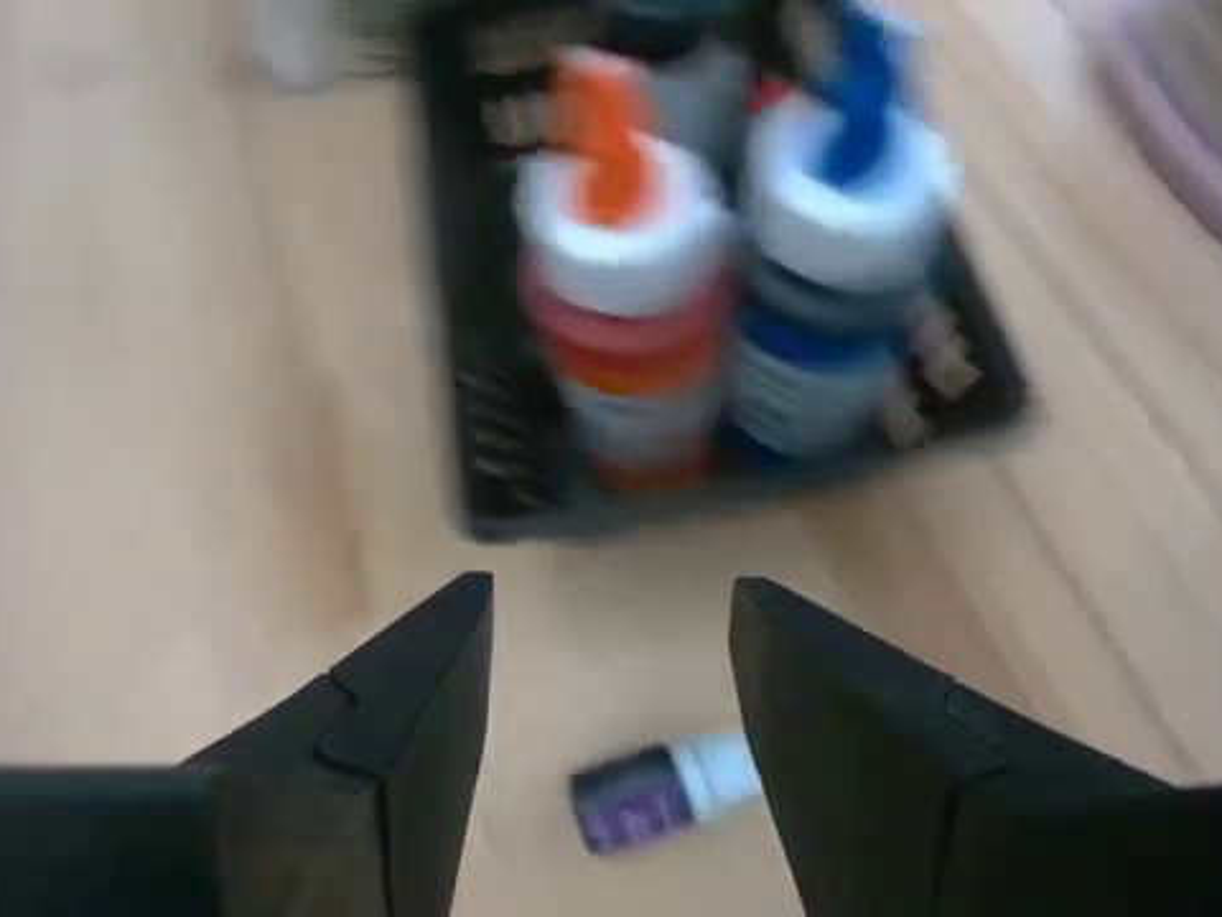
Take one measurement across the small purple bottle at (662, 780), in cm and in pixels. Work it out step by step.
Real size ≈ 1.8 cm
Endpoints: (651, 747), (679, 831)
Size in the image = √((679 - 651)² + (831 - 747)²) = 89 px
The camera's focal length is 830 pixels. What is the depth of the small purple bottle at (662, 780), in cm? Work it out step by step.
Depth = focal length × real size / size in the image = 830 × 1.8 / 89 = 16.8 cm
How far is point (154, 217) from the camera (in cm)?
28.2
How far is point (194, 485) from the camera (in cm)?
23.9
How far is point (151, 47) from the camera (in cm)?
31.7
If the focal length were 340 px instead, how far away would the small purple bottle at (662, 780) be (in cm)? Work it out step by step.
Depth = focal length × real size / size in the image = 340 × 1.8 / 89 = 6.9 cm
